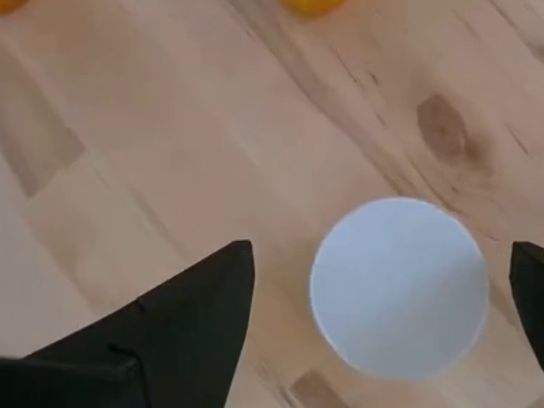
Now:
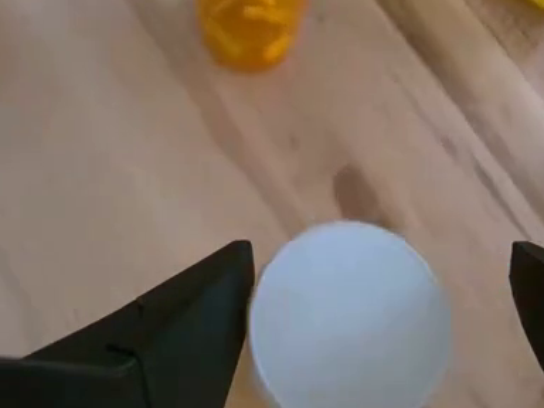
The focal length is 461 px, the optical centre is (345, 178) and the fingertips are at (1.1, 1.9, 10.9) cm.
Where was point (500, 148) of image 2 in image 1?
out of view
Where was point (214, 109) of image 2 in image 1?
[294, 60]
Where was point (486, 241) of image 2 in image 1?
out of view
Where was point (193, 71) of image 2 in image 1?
[269, 26]
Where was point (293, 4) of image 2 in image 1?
out of view
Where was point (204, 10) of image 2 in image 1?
out of view
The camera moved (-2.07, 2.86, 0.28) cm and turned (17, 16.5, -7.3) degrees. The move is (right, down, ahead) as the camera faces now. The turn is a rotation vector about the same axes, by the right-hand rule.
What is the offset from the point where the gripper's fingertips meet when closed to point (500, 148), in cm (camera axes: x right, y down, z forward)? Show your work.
In image 1: out of view, so can't triangulate
Depth by eye ≈ 20.9 cm
Right of the camera = (x - centre x) × depth / focal length = (500 - 345) × 20.9 / 461 = 7.0 cm
Down from the camera = (y - centre y) × depth / focal length = (148 - 178) × 20.9 / 461 = -1.4 cm
Offset = (right, down, depth) - fingertips = (7.0, -1.4, 20.9) - (1.1, 1.9, 10.9) = (5.9, -3.3, 10.0) cm
Between the fingers? no
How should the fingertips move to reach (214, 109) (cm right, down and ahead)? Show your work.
In image 1: (294, 60)
Lens distortion: small
Without the rotation = (294, 60) rotated by (-17, -16.5, 7.3) degrees = (163, 182)
Disparity in y = 182 - 109 = 73 px
Pixels from centre = 182 - 178 = 4 px
Depth = (focal length × move down - pixels from centre × move ahead) / disparity = (461 × 2.86 - 4 × 0.28) / 73 = (1318.46 - 1.12) / 73 = 1317.34 / 73 = 18.0 cm
Right of the camera = (x - centre x) × depth / focal length = (214 - 345) × 18.0 / 461 = -5.1 cm
Down from the camera = (y - centre y) × depth / focal length = (109 - 178) × 18.0 / 461 = -2.7 cm
Offset = (right, down, depth) - fingertips = (-5.1, -2.7, 18.0) - (1.1, 1.9, 10.9) = (-6.2, -4.6, 7.1) cm
Between the fingers? no
